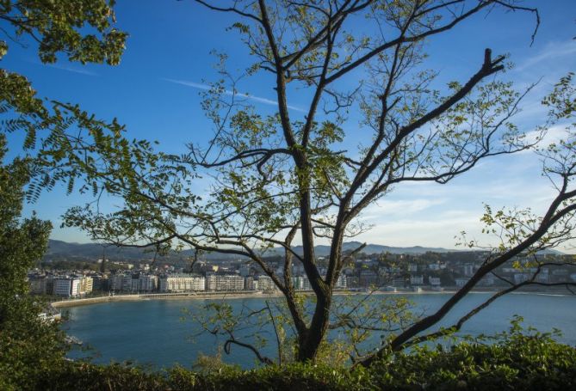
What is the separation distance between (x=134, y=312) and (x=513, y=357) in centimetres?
4611

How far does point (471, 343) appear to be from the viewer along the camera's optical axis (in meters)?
2.93

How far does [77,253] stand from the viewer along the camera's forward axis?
4734 centimetres

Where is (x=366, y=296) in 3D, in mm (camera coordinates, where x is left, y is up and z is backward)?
(-951, -1223, -5180)

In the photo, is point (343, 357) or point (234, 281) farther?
point (234, 281)

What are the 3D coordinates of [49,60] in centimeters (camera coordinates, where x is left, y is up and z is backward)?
(172, 97, -308)

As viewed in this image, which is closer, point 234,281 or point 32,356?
point 32,356

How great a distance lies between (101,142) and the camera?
2635mm

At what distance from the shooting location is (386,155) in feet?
11.9

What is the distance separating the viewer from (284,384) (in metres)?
2.62

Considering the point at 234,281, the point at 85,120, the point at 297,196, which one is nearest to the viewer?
the point at 85,120

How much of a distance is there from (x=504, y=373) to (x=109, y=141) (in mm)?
2562

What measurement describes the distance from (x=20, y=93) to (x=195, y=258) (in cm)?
226

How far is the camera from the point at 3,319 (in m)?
8.49

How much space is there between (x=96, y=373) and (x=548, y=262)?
13.6ft

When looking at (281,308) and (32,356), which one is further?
(281,308)

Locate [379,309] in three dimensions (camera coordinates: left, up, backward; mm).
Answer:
(-1053, -1321, -4922)

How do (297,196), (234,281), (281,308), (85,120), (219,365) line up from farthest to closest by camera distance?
(234,281)
(281,308)
(297,196)
(219,365)
(85,120)

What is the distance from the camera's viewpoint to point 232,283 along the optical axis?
5475 centimetres

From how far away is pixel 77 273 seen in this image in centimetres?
6369

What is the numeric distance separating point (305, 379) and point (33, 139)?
7.40 feet

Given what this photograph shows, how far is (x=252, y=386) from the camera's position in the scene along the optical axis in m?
2.71

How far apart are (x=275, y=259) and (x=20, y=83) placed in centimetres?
365
